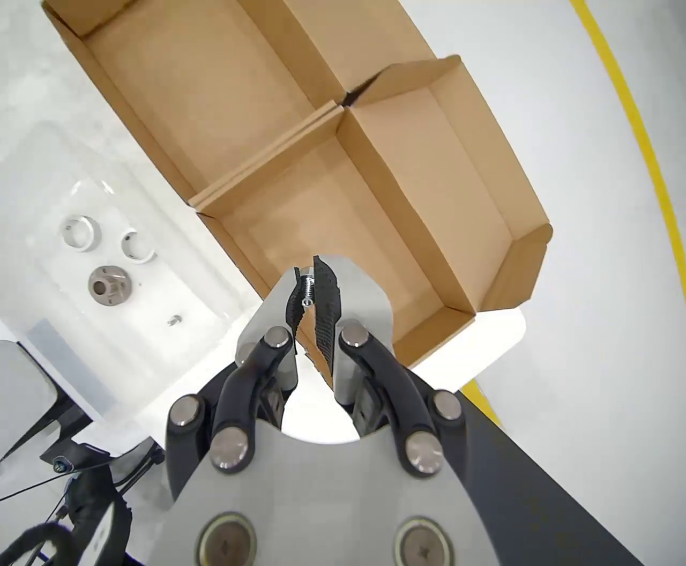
Checking: how far is the surface at <57, 169> from my camera right now?
a) 0.327 m b) 0.159 m c) 1.373 m d) 0.670 m
=> a
What's the camera-distance offset of the surface at <557, 64> beyond the surface at <336, 419>?
a) 0.058 m b) 0.260 m c) 0.122 m
=> c
Estimate the distance between the camera and the surface at <327, 380>.
a) 1.399 m b) 0.680 m c) 0.330 m d) 0.160 m
=> c
What depth does the camera see the surface at <417, 217> at?
a) 0.319 m b) 0.569 m c) 0.179 m
=> a
How far into the scene is the surface at <47, 294>, counting from the camera?
a) 0.348 m b) 0.174 m
=> a
What depth does the camera see the surface at <244, 122> at?
a) 0.344 m b) 0.237 m c) 0.498 m
=> a
